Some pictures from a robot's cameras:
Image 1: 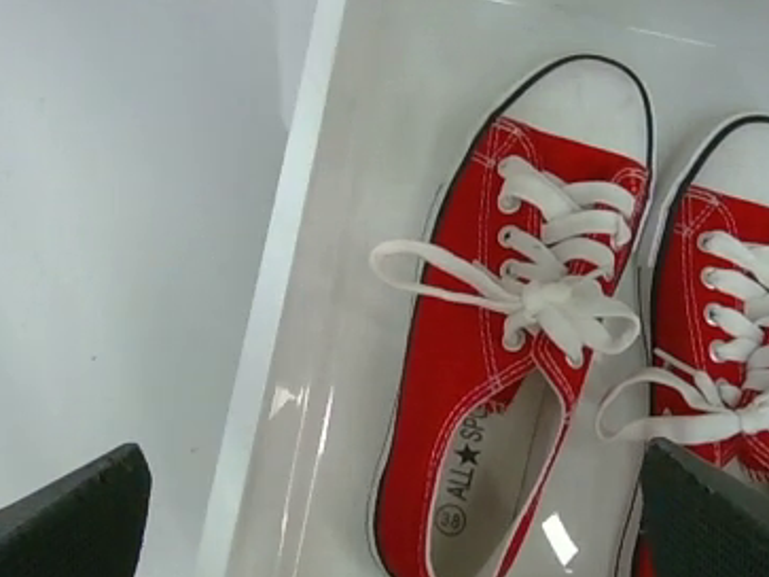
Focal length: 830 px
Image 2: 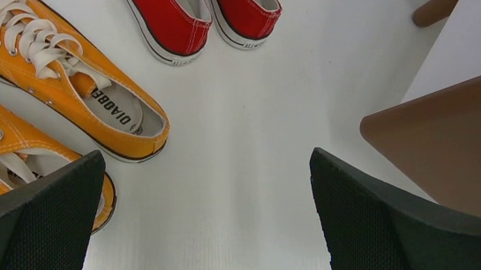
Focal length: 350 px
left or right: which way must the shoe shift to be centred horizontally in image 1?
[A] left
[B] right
[A]
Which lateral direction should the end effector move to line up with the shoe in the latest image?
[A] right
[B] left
[B]
